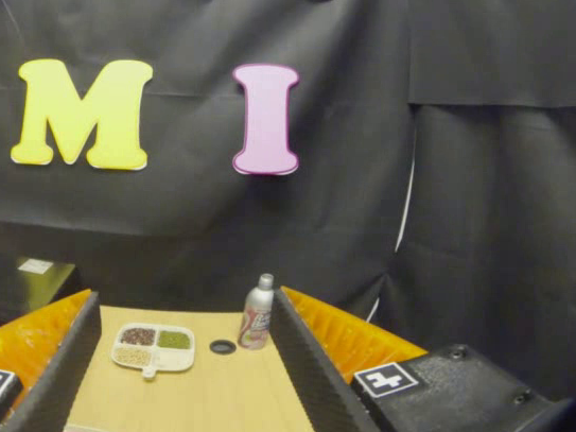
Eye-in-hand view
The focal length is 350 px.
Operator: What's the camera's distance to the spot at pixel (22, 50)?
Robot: approx. 54.1 cm
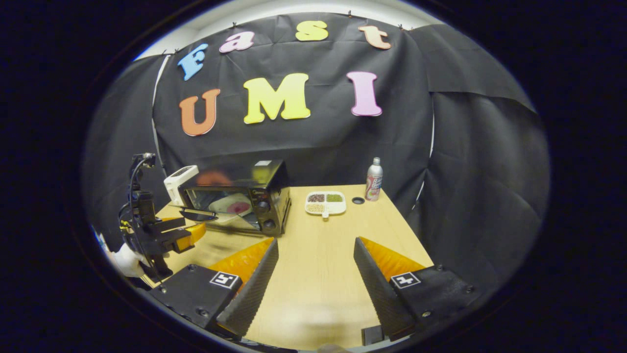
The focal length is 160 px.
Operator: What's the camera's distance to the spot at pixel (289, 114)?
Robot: approx. 71.7 cm
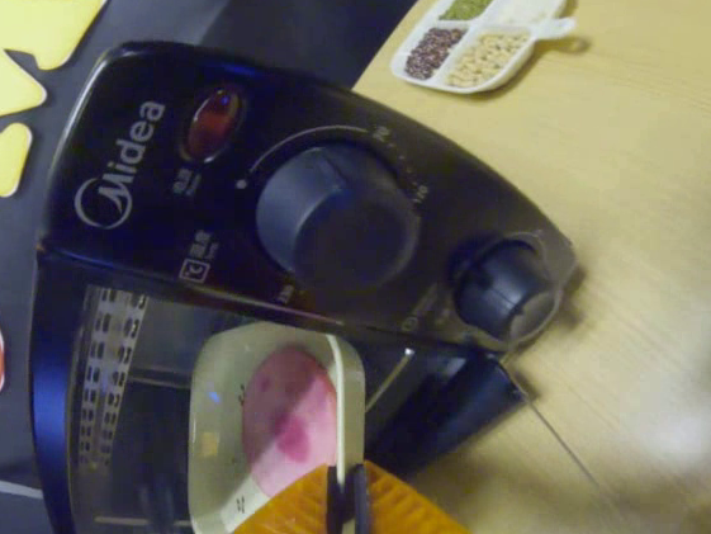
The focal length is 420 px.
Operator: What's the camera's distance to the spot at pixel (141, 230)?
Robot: approx. 8.5 cm
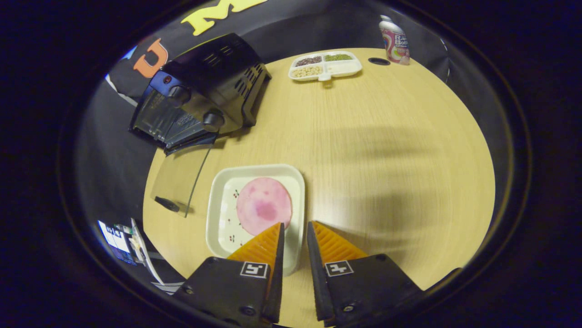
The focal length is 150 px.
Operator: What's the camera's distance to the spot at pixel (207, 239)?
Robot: approx. 16.2 cm
